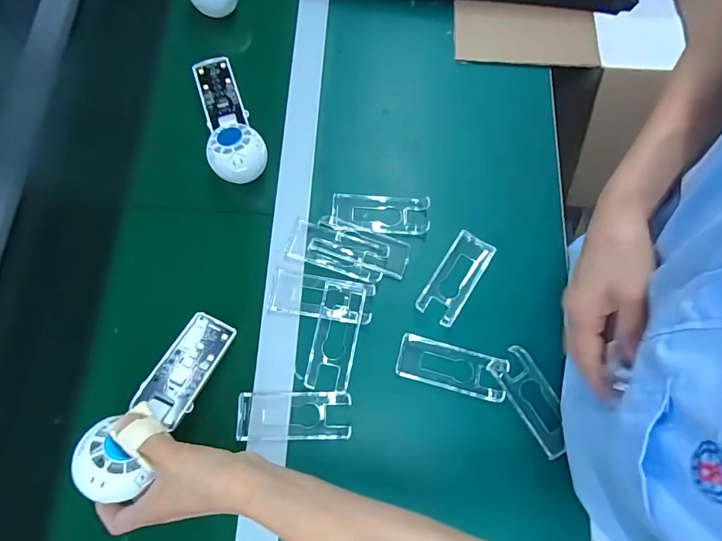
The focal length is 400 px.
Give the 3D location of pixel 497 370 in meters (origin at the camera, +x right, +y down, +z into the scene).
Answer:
(0.140, 0.103, 0.412)

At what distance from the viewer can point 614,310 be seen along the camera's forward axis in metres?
0.297

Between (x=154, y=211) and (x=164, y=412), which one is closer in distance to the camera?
(x=164, y=412)

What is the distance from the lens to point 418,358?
0.420m

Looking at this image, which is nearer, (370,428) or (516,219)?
(370,428)

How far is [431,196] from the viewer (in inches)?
18.43

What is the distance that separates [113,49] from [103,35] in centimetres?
4.8

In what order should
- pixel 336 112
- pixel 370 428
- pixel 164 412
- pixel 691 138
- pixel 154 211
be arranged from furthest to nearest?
pixel 336 112
pixel 154 211
pixel 370 428
pixel 164 412
pixel 691 138

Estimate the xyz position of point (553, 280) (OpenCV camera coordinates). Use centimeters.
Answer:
(21.3, 1.1, 44.6)

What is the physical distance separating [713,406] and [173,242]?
47.7 cm

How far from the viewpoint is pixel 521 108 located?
523 mm

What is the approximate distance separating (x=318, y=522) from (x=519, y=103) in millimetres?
520

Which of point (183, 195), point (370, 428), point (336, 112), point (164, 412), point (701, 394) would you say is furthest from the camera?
point (183, 195)

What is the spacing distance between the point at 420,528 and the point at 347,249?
270 millimetres

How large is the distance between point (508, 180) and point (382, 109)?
182mm

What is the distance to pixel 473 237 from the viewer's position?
0.458 meters

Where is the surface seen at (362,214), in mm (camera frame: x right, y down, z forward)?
(2, -65, 465)

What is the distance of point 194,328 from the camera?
1.320ft

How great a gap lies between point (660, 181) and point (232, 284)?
1.356 ft

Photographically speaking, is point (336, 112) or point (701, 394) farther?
point (336, 112)

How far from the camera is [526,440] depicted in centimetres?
40.5

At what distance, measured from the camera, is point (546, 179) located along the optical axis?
48.2 cm

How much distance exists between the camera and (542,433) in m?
0.400
